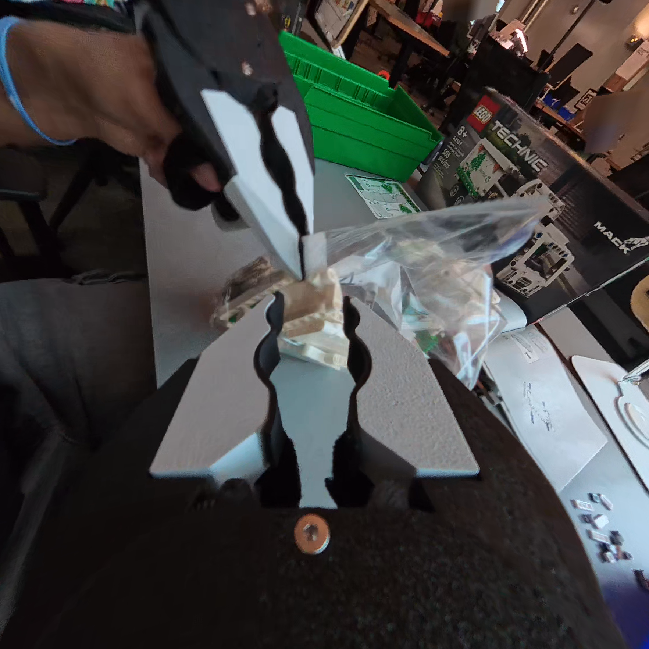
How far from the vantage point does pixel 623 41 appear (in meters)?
4.959

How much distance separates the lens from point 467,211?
0.574 ft

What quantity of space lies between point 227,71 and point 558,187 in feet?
1.607

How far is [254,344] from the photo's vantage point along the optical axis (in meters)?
0.098

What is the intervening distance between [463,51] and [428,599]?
18.419 feet

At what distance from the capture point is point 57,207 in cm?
105.3

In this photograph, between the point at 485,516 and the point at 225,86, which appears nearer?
the point at 485,516

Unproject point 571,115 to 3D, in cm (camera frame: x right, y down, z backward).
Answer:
(403.4, -339.1, -501.0)

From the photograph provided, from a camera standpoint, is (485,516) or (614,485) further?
(614,485)

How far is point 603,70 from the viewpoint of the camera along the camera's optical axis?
5.154m

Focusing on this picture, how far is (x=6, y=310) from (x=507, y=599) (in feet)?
1.604

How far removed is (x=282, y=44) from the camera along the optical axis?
1.784 feet

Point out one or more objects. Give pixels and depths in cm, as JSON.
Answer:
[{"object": "green bin", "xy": [353, 129], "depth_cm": 50.6}, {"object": "bag", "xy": [422, 266], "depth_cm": 20.3}]

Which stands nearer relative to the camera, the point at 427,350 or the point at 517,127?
the point at 427,350

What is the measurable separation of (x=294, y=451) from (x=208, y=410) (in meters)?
0.178

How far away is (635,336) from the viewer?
1130 mm

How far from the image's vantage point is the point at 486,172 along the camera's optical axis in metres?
0.517

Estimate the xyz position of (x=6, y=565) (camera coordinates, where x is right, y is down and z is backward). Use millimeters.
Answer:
(-244, 186, -218)
